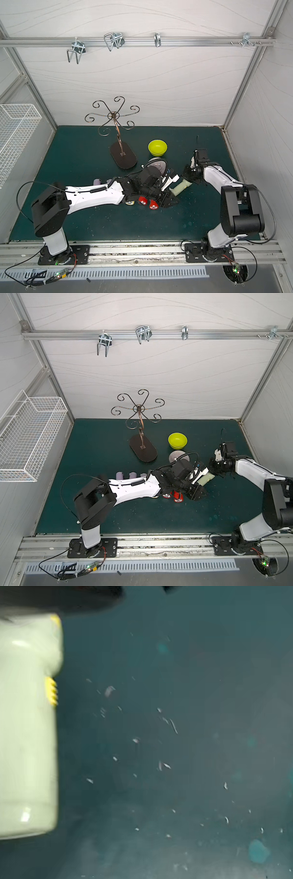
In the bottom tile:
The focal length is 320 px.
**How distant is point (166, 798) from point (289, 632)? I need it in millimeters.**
223 mm

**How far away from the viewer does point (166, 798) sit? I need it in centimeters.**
23.3 cm

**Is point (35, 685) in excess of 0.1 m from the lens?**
yep

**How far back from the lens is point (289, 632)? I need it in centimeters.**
33.1 cm

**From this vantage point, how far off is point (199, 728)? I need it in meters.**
0.260 m

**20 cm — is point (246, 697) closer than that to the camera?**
nope

